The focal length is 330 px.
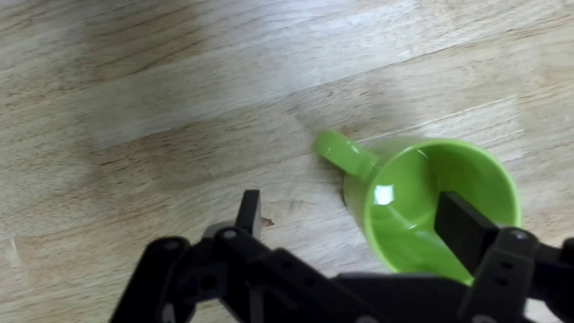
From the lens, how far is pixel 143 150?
27.7 centimetres

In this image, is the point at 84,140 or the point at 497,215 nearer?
the point at 497,215

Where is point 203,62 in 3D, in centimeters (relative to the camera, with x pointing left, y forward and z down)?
(6.9, 26.7, -8.2)

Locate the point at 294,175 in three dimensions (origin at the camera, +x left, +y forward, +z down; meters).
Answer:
(-0.005, 0.278, 0.010)

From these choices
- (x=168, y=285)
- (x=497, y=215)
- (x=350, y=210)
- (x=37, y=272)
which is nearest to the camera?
(x=168, y=285)

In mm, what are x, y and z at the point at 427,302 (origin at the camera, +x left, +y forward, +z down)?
(-36, 86, 36)

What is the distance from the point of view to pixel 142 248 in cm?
28.9

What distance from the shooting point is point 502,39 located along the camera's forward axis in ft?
0.85

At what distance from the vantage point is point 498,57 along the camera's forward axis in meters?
0.26

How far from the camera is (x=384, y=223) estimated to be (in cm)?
26.7

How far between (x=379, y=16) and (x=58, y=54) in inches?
10.23

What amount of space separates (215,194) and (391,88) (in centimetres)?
17.1

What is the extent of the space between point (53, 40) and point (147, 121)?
0.10 metres

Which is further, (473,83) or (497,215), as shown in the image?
(473,83)

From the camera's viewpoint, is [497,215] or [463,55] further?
[463,55]

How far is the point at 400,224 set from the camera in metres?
0.27

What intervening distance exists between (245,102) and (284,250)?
0.19 metres

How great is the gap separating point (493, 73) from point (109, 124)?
0.32 metres

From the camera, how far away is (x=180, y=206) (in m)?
0.28

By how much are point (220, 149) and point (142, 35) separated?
110 mm

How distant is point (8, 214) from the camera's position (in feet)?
0.94

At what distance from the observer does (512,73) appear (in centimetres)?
26.4

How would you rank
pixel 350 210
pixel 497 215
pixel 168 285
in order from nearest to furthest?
pixel 168 285
pixel 497 215
pixel 350 210
